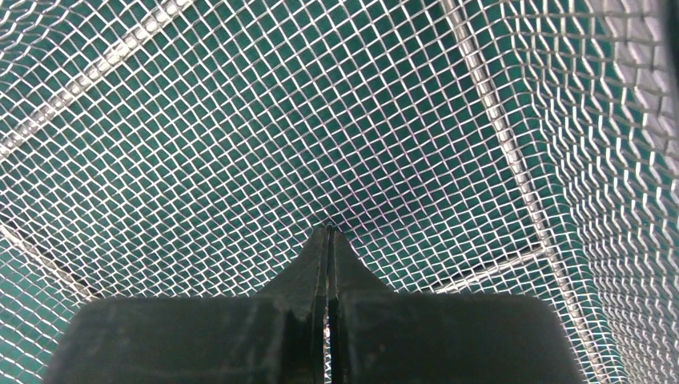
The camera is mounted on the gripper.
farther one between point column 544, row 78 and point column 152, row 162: Point column 152, row 162.
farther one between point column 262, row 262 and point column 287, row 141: Point column 262, row 262.
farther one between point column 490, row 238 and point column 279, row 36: Point column 490, row 238.
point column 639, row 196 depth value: 9 centimetres.
